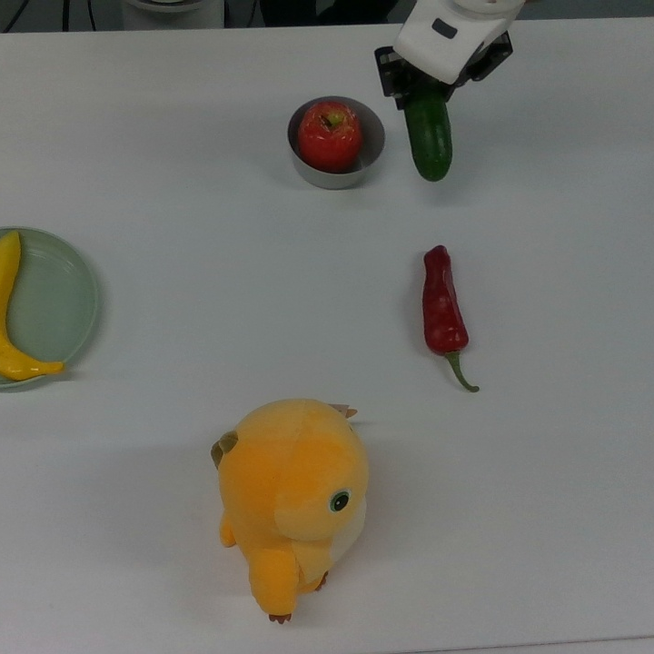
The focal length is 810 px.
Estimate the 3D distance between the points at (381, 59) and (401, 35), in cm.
11.2
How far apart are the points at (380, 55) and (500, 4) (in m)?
0.157
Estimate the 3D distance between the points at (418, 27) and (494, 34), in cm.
7.1
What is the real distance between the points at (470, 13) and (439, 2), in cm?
2.8
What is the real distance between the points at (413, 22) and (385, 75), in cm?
12.6
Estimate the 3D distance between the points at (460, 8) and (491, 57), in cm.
15.5
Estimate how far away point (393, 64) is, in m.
0.818
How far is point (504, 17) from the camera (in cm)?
68.8
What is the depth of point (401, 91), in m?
0.863
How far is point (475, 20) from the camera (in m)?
0.687
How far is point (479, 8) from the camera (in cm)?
67.8
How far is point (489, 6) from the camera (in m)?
0.674
